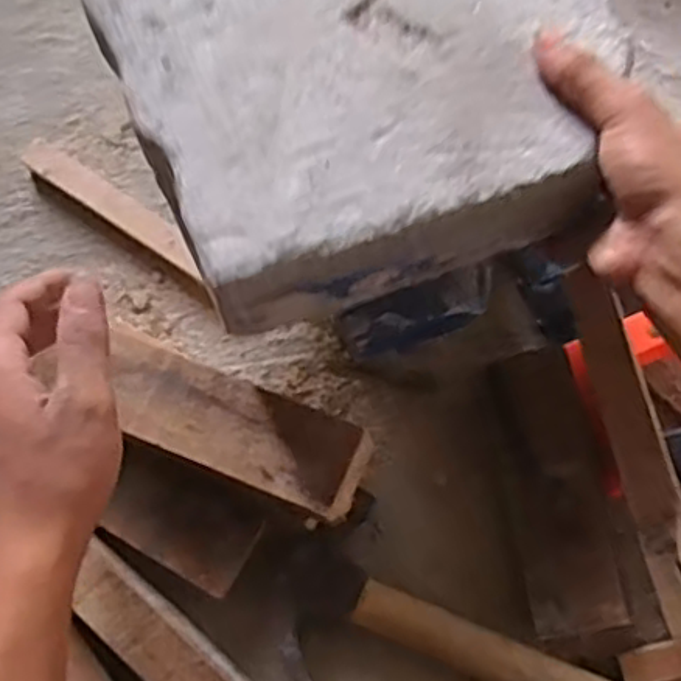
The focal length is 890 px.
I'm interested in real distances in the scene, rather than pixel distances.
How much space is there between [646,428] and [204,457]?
24.1cm

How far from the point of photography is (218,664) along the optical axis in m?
0.482

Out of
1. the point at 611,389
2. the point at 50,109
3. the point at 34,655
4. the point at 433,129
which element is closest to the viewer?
the point at 34,655

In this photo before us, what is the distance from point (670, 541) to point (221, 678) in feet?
0.834

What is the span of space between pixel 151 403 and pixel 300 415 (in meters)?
0.087

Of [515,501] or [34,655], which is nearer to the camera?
[34,655]

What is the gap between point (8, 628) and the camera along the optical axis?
31.1cm

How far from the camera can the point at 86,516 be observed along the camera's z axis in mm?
344

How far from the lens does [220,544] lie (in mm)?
513

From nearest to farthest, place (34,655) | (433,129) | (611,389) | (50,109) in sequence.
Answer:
(34,655) < (433,129) < (611,389) < (50,109)

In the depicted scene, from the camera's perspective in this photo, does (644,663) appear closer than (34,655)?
No

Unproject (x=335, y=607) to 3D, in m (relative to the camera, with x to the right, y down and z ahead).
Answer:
(-0.003, 0.157, 0.508)

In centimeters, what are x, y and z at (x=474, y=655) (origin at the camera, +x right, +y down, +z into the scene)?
(7.8, 18.3, 49.7)

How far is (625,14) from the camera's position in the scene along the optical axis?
0.649m

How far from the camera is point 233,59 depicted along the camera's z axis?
17.83 inches

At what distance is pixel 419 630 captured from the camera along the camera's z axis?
1.650 feet

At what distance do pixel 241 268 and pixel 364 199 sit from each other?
0.065m

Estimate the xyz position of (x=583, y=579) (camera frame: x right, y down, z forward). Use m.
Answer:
(0.140, 0.138, 0.495)

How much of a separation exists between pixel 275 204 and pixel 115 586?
0.227 meters

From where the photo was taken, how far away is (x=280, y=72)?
0.447 meters

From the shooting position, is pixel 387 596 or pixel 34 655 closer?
pixel 34 655

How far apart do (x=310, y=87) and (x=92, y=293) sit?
5.83 inches

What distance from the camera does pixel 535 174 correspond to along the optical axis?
0.418m
